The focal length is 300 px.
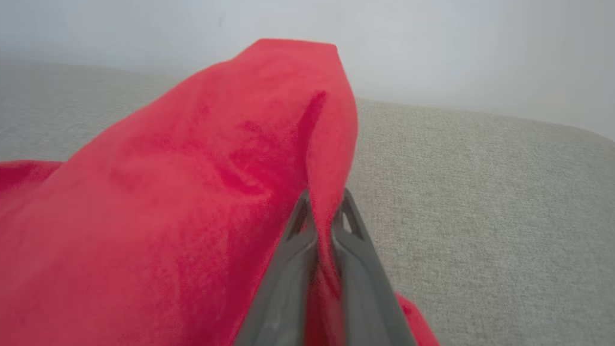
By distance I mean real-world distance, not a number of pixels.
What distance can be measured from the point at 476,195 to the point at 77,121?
29.0cm

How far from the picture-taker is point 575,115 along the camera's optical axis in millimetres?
374

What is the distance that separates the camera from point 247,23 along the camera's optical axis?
38.0 cm

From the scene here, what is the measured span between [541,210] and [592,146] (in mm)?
146

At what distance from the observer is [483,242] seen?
15.7 centimetres

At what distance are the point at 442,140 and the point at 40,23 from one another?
54.2cm

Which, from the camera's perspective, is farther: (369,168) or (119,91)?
(119,91)

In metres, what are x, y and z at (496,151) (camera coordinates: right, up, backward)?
(0.153, 0.018, -0.225)

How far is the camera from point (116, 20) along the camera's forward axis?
405 millimetres

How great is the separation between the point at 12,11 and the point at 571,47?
72.8 centimetres

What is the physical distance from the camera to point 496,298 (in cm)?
13.4

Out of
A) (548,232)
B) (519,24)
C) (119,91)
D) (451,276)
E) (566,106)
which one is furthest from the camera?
(566,106)

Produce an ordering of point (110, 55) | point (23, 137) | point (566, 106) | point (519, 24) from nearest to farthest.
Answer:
point (23, 137), point (519, 24), point (566, 106), point (110, 55)

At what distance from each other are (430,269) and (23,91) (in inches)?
13.65

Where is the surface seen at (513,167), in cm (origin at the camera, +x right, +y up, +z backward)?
(15.8, 0.5, -21.0)

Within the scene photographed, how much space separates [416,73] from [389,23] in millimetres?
73

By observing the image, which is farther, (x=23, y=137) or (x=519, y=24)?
(x=519, y=24)

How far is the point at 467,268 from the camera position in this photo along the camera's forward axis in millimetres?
146

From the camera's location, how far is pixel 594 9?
0.293 meters

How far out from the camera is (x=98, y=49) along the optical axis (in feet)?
1.440

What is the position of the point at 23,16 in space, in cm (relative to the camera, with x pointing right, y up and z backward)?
(-38.7, 21.3, -42.2)

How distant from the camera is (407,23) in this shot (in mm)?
345

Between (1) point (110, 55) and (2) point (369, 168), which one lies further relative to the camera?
(1) point (110, 55)
